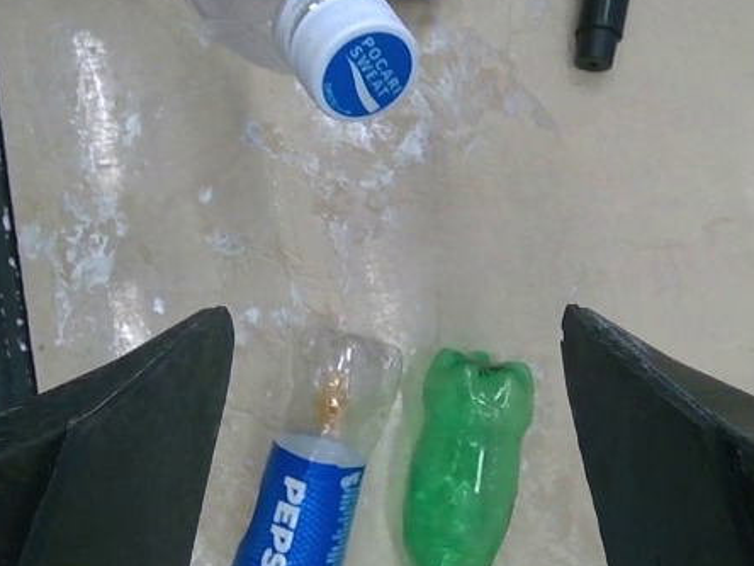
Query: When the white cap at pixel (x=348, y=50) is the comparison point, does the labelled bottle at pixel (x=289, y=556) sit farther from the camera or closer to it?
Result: Farther
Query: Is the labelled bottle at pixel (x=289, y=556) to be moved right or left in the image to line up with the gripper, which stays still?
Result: Right
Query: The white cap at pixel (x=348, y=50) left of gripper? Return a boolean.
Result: True
